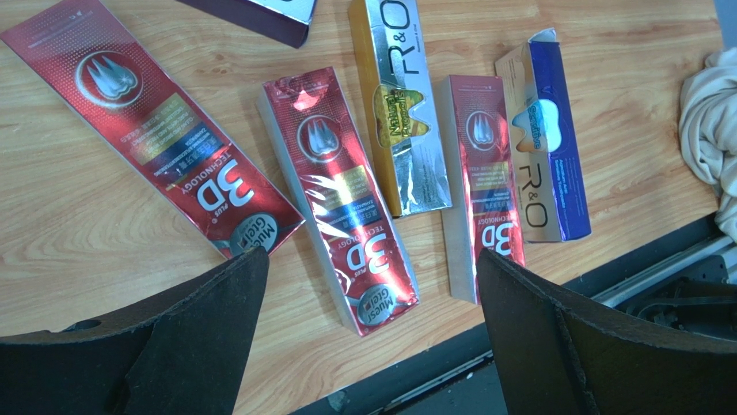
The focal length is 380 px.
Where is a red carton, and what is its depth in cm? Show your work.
Location: (303, 107)
Opposite edges: (290, 76), (388, 321)
Size in the image = sqrt((388 - 290)^2 + (321 - 76)^2) = 264 px
Real size ≈ 19.3 cm
Distance from the camera = focal length * real size / size in the image = 380 * 19.3 / 264 = 27.8 cm
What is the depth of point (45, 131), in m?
0.24
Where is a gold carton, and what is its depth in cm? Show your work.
Location: (384, 21)
Opposite edges: (365, 110), (433, 98)
Size in the image = sqrt((433 - 365)^2 + (110 - 98)^2) = 69 px
Real size ≈ 5.7 cm
Distance from the camera = focal length * real size / size in the image = 380 * 5.7 / 69 = 31.4 cm
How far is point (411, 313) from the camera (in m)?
0.33
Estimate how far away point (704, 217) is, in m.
0.51
